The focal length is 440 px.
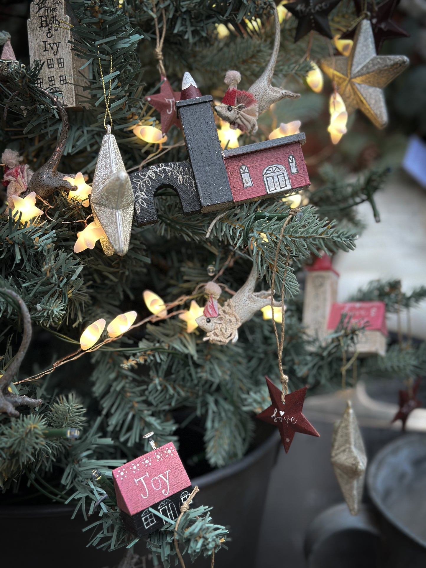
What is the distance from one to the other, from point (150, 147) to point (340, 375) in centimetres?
32

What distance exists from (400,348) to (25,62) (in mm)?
546

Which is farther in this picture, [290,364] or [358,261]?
[358,261]

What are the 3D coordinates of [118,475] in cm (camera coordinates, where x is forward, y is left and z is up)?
(30, 6, -13)

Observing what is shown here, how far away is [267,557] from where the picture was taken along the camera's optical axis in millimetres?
682

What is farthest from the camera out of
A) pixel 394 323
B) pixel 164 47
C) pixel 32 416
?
pixel 394 323

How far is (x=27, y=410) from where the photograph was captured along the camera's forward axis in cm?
35

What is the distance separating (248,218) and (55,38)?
0.69 feet

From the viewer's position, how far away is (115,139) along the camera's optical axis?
12.7 inches

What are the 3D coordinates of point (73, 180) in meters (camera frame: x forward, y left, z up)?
(0.34, 0.11, 0.08)

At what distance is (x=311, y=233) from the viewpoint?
0.32m

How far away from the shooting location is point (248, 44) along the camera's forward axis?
448 mm

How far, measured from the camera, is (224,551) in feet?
1.54

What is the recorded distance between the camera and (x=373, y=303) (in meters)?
0.52

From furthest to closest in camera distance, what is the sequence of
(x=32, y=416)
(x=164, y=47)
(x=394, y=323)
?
(x=394, y=323)
(x=164, y=47)
(x=32, y=416)

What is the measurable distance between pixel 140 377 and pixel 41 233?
184 mm

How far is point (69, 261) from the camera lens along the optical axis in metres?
0.33

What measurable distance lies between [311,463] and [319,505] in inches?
3.3

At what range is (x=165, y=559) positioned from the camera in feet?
0.96

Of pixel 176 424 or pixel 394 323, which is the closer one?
pixel 176 424

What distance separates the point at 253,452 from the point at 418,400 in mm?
254

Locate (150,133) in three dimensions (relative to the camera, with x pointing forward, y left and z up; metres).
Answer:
(0.36, 0.05, 0.12)

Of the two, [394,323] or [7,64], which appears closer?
[7,64]
